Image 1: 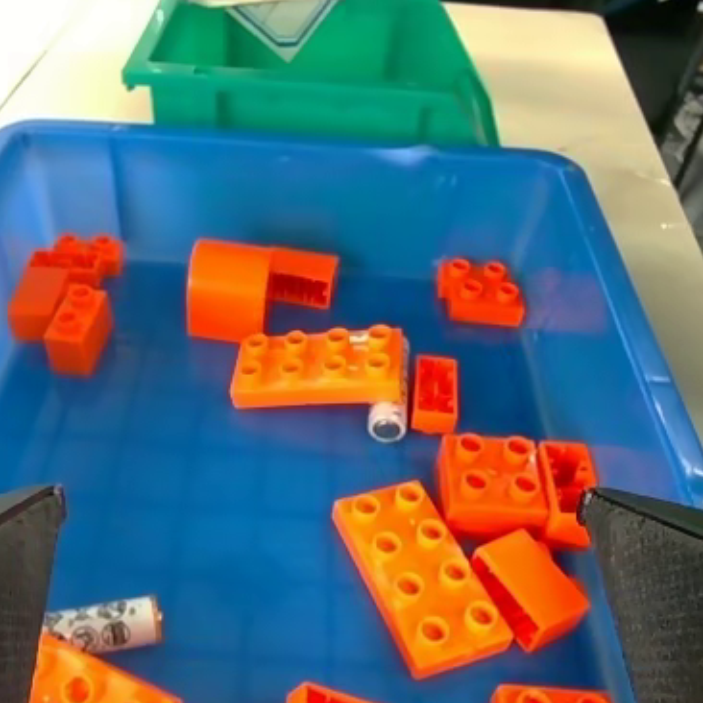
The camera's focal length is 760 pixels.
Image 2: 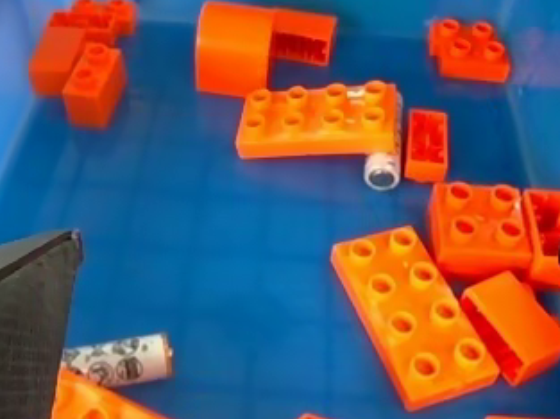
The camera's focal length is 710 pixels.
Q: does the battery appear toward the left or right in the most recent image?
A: left
